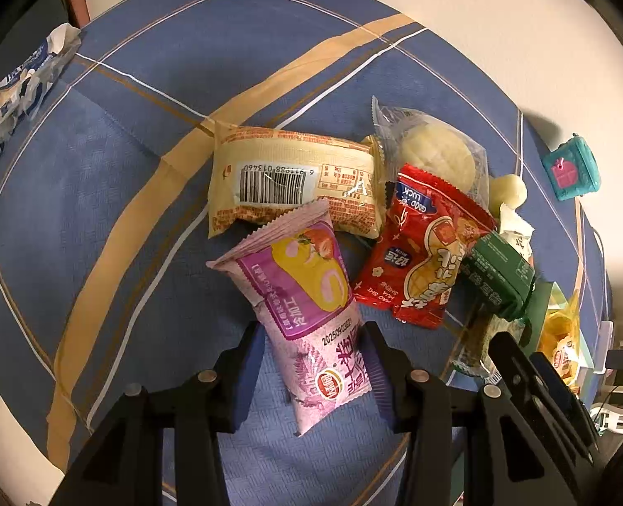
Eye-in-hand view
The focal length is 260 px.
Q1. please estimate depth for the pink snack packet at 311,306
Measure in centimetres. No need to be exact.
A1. 9 centimetres

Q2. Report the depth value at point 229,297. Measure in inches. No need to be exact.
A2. 5 inches

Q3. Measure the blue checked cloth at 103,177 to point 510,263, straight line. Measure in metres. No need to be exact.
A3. 0.28 metres

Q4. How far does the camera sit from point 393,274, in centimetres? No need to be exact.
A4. 13 centimetres

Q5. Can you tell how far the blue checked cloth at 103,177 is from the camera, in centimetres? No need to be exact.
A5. 12 centimetres

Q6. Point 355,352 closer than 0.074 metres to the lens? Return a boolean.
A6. false

